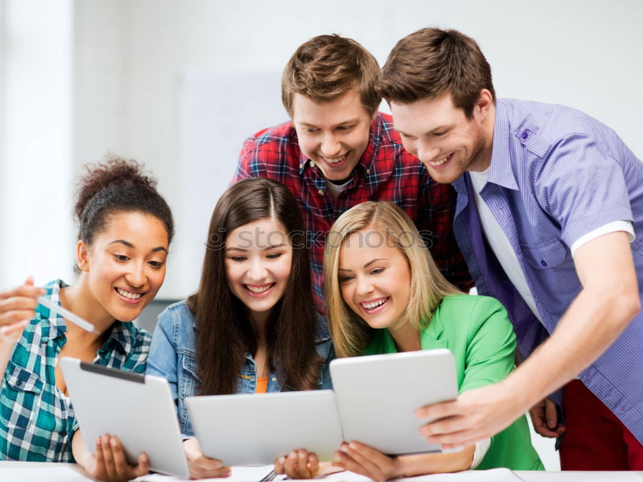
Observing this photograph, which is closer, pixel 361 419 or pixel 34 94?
pixel 361 419

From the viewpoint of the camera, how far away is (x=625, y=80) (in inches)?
143

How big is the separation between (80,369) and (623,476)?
1154 millimetres

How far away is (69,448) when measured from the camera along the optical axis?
5.94ft

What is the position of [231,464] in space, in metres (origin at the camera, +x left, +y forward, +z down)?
(0.19, 1.44, 0.48)

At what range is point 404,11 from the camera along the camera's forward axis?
12.3 ft

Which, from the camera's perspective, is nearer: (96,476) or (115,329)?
(96,476)

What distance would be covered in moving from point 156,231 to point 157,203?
0.38ft

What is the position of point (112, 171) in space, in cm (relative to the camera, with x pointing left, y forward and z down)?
(64, 204, -21)

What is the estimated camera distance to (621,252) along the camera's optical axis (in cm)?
134

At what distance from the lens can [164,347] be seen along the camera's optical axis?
1845 millimetres

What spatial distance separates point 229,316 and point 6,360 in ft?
1.94

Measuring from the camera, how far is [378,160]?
2.15 m

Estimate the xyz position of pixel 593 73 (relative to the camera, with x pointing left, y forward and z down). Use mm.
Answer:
(-1475, 3645, -911)

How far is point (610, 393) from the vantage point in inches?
67.1

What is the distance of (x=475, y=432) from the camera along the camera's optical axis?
4.06 ft

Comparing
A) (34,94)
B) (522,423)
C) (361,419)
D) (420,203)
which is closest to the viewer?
(361,419)

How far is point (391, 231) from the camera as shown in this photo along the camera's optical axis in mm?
1920

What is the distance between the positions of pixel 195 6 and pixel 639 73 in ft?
8.30

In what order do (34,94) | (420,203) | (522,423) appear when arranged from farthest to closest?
1. (34,94)
2. (420,203)
3. (522,423)

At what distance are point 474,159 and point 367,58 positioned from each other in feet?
1.77

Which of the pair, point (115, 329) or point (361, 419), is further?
point (115, 329)

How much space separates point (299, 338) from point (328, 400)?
625mm
